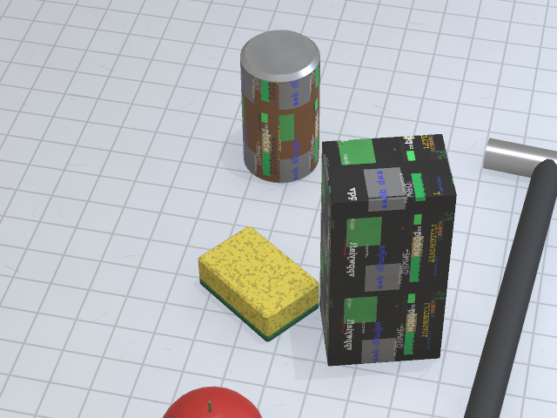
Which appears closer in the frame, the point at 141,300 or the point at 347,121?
the point at 141,300

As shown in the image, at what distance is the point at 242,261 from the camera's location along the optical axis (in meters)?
1.209

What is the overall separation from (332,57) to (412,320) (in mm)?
373

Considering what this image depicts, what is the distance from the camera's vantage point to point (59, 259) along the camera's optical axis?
49.42 inches

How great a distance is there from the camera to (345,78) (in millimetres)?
1413

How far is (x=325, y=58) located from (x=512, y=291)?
347 mm

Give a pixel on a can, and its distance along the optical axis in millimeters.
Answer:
(280, 105), 1248 millimeters

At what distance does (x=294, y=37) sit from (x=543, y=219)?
0.254 m

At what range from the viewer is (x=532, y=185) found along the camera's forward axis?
1.281 meters

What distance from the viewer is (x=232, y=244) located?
1.222 meters

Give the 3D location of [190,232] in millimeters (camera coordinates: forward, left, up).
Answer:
(1275, 74, -20)

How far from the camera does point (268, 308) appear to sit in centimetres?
117.4

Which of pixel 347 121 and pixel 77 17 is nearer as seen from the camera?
pixel 347 121

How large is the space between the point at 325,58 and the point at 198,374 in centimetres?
39.1

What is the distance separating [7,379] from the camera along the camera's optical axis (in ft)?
3.829

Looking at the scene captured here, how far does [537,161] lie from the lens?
129.8 cm

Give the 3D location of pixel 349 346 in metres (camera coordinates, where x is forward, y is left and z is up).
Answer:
(1.157, -0.054, -0.104)

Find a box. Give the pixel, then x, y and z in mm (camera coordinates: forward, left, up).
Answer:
(385, 247), at (1083, -76, -28)

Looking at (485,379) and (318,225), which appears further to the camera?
(318,225)
